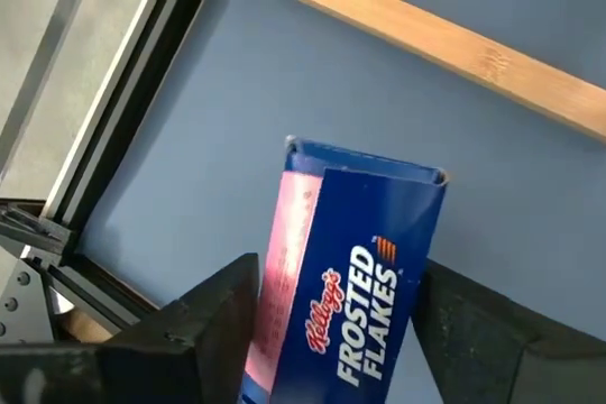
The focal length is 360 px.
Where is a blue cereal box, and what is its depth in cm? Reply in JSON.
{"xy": [359, 200], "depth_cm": 8.1}
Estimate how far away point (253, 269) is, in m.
0.096
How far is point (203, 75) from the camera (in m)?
0.229
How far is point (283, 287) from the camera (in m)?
0.089
